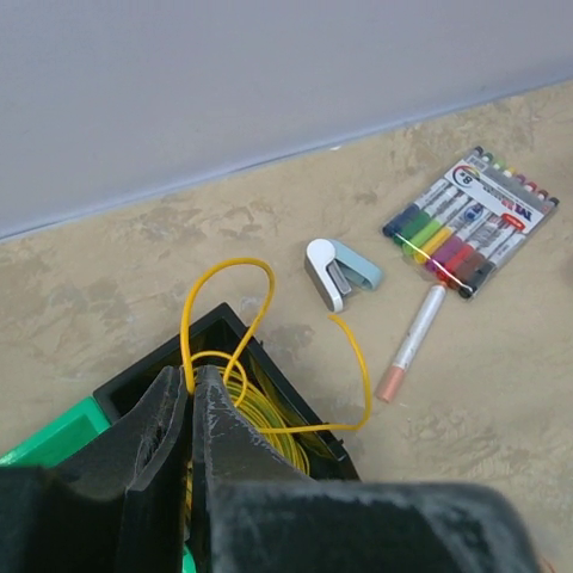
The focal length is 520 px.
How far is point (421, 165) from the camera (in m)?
0.521
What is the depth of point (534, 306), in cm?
45.2
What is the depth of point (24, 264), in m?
0.511
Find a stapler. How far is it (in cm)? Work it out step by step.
Pixel: (337, 267)
Opposite edges: (315, 283), (359, 254)
Apparent span = sqrt((359 - 315)^2 + (283 - 254)^2) = 53 px
True span: about 4.8 cm
Depth = focal length * true span / apparent span = 520 * 4.8 / 53 = 47.1 cm
